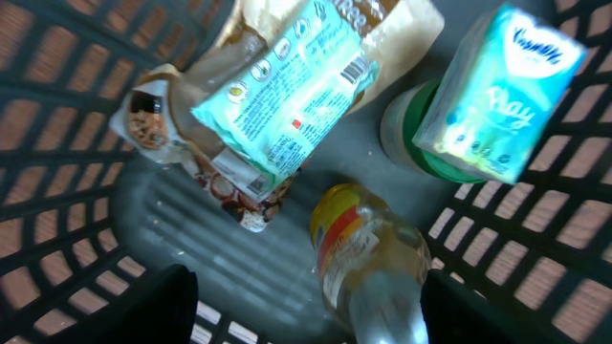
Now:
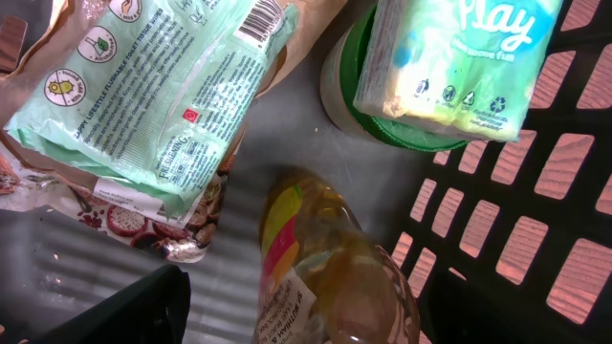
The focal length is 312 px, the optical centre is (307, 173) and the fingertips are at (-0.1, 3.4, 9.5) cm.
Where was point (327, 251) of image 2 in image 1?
[381, 220]
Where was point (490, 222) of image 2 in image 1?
[488, 243]
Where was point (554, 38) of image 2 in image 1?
[550, 126]
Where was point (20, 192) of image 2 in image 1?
[163, 150]
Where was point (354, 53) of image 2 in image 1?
[418, 109]
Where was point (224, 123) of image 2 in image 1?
[315, 134]
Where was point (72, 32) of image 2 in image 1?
[232, 56]
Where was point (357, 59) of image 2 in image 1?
[420, 113]
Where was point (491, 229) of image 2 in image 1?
[489, 249]
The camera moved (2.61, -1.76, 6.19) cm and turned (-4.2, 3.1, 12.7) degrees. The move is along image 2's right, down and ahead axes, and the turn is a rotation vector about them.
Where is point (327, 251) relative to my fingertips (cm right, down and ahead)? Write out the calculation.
Match in image 1: (381, 220)
Lens distortion: small
Without the rotation = (381, 220) rotated by (4.2, -3.1, -12.7) degrees = (369, 181)
Parallax in y = 181 - 251 = -70 px
Pixels from centre = 181 - 173 = 8 px
Depth = (focal length × move down - pixels from centre × move ahead) / parallax = (312 × (-1.76) - 8 × 6.19) / (-70) = (-549.12 - 49.52) / (-70) = -598.64 / (-70) = 8.6 cm
Right of the camera = (x - centre x) × depth / focal length = (327 - 307) × 8.6 / 312 = 0.6 cm
Down from the camera = (y - centre y) × depth / focal length = (251 - 173) × 8.6 / 312 = 2.1 cm
Offset = (right, down, depth) - fingertips = (0.6, 2.1, 8.6) - (-0.1, 3.4, 9.5) = (0.7, -1.3, -0.9) cm
Between the fingers? maybe
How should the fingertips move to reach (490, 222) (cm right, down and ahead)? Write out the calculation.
Match in image 1: (488, 243)
Lens distortion: small
Without the rotation = (488, 243) rotated by (4.2, -3.1, -12.7) degrees = (473, 180)
Parallax in y = 180 - 222 = -42 px
Pixels from centre = 180 - 173 = 7 px
Depth = (focal length × move down - pixels from centre × move ahead) / parallax = (312 × (-1.76) - 7 × 6.19) / (-42) = (-549.12 - 43.33) / (-42) = -592.45 / (-42) = 14.1 cm
Right of the camera = (x - centre x) × depth / focal length = (490 - 307) × 14.1 / 312 = 8.3 cm
Down from the camera = (y - centre y) × depth / focal length = (222 - 173) × 14.1 / 312 = 2.2 cm
Offset = (right, down, depth) - fingertips = (8.3, 2.2, 14.1) - (-0.1, 3.4, 9.5) = (8.4, -1.2, 4.6) cm
Between the fingers? no
